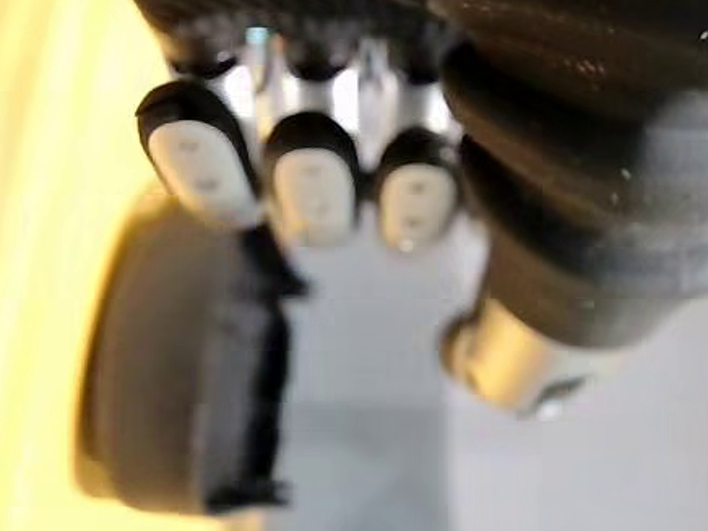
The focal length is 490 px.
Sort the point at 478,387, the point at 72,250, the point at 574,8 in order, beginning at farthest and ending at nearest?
the point at 72,250 > the point at 478,387 > the point at 574,8

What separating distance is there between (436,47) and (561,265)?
46 millimetres

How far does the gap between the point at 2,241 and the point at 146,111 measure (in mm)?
68

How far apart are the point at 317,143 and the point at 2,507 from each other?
13.0cm

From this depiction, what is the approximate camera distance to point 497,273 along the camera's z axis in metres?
0.092

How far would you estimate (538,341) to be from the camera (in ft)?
0.311

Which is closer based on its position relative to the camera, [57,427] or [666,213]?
[666,213]

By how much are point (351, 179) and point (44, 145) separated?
0.101m

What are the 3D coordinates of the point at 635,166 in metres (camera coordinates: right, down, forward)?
(0.032, -0.011, 0.057)

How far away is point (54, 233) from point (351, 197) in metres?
0.102

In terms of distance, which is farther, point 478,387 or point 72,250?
point 72,250

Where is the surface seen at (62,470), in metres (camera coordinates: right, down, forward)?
(-0.098, 0.069, 0.161)

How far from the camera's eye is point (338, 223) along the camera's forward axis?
10.7 cm

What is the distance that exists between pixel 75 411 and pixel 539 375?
15.2 centimetres

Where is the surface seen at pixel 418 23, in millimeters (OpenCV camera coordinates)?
(11, -42, 89)

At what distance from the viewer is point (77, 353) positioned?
0.165m

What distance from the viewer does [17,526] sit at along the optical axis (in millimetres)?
136

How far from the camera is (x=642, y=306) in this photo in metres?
0.075

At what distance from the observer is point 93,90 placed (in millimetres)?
169

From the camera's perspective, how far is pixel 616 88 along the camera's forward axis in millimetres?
55

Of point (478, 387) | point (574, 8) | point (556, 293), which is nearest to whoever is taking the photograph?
point (574, 8)

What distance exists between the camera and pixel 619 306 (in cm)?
7.7

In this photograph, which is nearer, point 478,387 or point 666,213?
point 666,213
